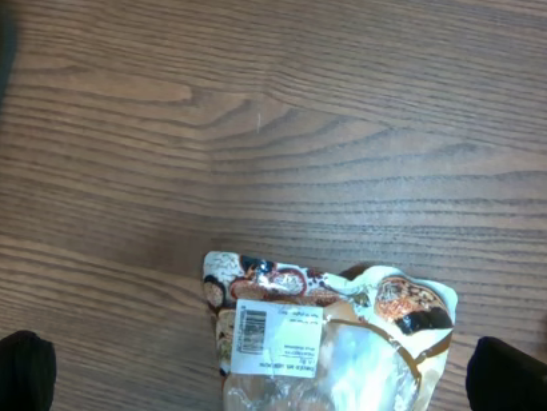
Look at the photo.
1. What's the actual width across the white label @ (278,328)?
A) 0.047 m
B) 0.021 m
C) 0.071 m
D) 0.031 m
A
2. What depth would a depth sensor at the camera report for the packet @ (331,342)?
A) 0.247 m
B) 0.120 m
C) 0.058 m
A
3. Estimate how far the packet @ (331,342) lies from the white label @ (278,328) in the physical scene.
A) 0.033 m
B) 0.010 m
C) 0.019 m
A
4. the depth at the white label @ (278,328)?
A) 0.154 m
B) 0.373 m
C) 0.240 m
C
